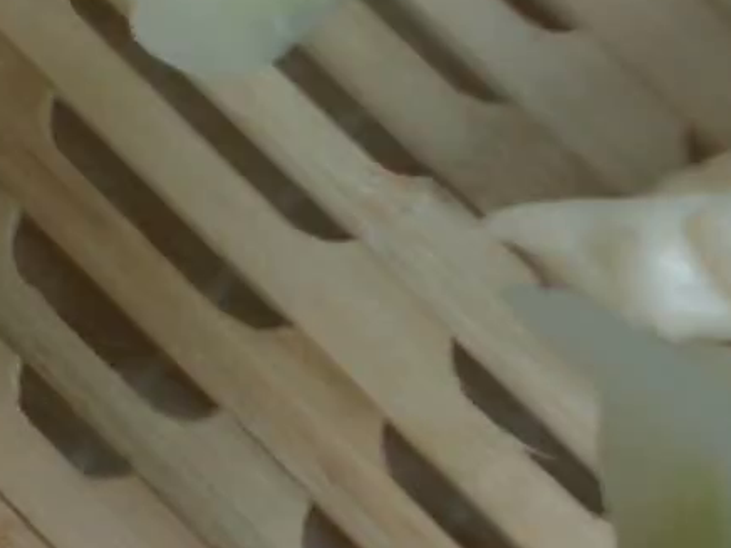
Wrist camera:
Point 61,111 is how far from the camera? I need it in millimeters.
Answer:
around 200 mm
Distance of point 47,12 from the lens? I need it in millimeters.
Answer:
around 201 mm
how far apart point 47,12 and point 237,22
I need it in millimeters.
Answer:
around 26 mm
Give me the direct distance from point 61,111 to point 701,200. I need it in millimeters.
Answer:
around 82 mm
